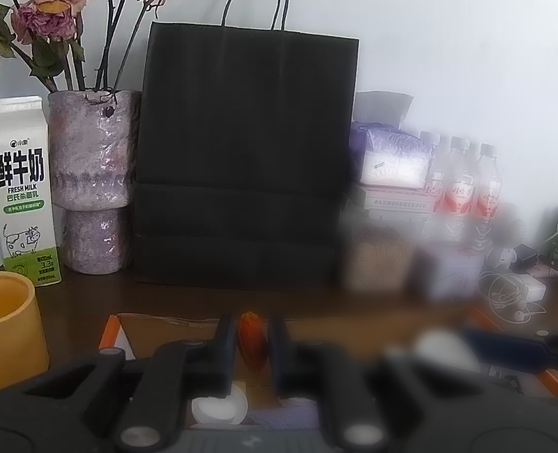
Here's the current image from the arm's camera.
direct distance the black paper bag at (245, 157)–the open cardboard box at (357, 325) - 0.237 meters.
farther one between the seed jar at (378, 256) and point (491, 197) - Point (491, 197).
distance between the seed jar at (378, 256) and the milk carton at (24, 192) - 0.445 meters.
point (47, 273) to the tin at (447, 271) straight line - 0.530 meters.
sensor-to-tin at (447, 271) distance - 0.495 meters.
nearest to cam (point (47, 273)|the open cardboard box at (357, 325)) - The open cardboard box at (357, 325).
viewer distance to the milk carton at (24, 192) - 0.361 meters.
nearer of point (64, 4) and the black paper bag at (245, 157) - Point (64, 4).
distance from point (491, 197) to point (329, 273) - 0.323 meters.
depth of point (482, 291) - 0.529 meters.
